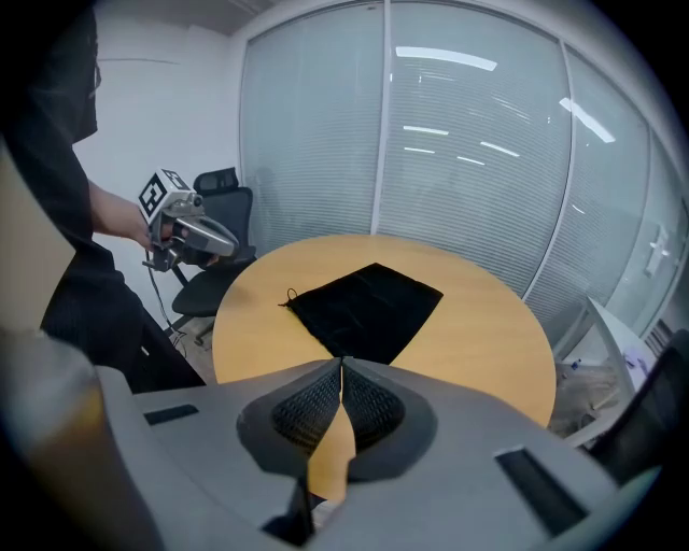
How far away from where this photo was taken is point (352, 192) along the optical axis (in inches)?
34.86

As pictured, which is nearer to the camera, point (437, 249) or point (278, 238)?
point (437, 249)

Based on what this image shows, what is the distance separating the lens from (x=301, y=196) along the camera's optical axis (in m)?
1.001

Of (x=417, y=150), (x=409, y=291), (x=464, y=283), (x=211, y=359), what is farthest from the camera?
(x=211, y=359)

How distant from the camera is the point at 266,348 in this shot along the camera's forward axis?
255 mm

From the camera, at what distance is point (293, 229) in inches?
45.50

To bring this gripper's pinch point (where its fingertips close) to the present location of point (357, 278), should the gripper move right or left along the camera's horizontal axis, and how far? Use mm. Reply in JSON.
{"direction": "right", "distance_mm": 48}

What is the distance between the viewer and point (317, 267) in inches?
20.33

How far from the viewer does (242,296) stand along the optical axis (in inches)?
14.38

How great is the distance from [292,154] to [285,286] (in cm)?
95.9

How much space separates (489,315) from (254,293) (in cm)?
62.6

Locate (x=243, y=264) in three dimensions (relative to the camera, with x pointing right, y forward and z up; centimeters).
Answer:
(-52.4, 77.5, 7.3)

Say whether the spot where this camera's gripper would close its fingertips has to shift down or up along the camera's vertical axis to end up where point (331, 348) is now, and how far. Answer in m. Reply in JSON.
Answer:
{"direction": "down", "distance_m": 0.067}

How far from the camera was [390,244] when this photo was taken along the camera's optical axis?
763 millimetres

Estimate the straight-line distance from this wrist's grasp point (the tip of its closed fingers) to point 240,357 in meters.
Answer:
0.222

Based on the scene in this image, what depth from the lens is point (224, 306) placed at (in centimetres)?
32.8

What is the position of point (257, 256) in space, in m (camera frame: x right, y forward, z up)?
(-0.820, 1.442, 0.205)

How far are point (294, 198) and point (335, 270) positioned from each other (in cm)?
80.4

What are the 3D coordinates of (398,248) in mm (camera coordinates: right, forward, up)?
(260, 737, 142)

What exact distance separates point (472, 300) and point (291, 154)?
1.222 meters

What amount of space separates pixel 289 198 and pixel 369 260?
824mm

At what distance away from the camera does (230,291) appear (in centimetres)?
37.8

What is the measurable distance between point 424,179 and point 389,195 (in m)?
0.207

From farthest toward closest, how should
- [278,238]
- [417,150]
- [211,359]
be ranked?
[278,238]
[211,359]
[417,150]

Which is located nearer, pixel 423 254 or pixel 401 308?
pixel 401 308

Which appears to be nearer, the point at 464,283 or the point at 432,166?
the point at 464,283

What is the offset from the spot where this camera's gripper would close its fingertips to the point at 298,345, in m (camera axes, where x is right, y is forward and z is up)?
(-0.072, 0.160, -0.066)
